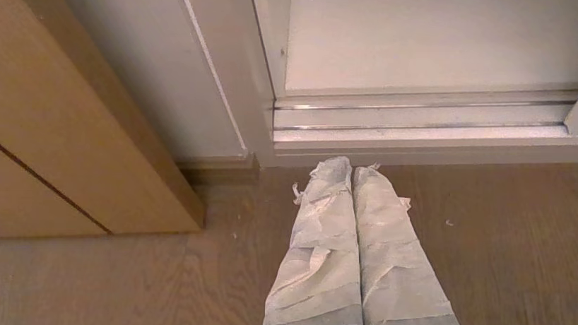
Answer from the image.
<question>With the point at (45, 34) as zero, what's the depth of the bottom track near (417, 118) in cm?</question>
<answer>40 centimetres.</answer>
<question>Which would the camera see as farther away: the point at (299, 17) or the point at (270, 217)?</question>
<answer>The point at (299, 17).</answer>
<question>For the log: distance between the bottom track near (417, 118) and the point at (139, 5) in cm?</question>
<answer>48 centimetres.</answer>
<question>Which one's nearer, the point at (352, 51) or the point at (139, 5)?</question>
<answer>The point at (139, 5).</answer>
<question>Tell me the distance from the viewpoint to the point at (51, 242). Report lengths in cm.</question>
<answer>81 centimetres.</answer>
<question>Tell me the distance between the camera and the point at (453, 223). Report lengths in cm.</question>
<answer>75 centimetres.</answer>
